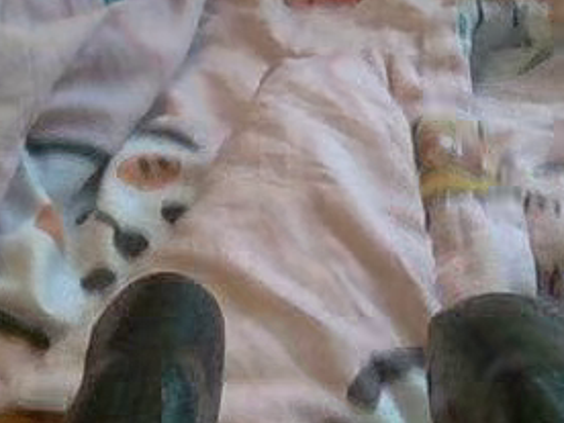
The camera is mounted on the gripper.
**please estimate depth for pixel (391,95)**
Approximately 0.447 m.

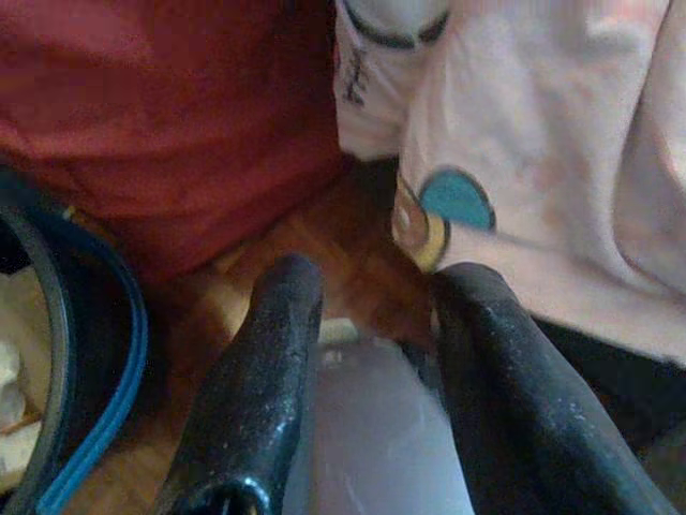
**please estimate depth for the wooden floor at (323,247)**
Approximately 0.555 m.

